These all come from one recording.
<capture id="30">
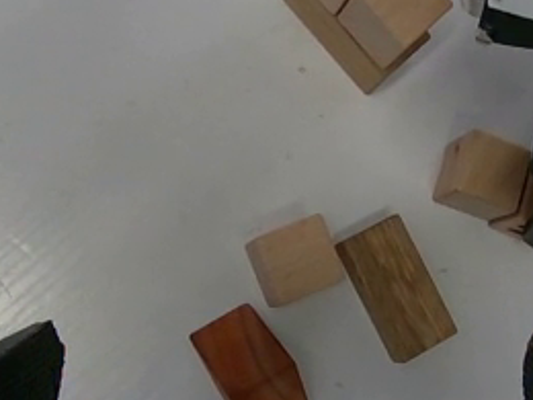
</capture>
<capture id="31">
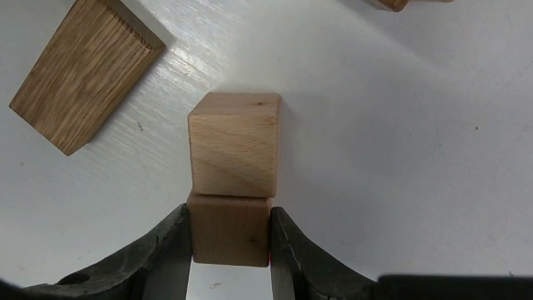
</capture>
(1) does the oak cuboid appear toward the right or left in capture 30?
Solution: Right
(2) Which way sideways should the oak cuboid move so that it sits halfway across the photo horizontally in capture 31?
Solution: Right
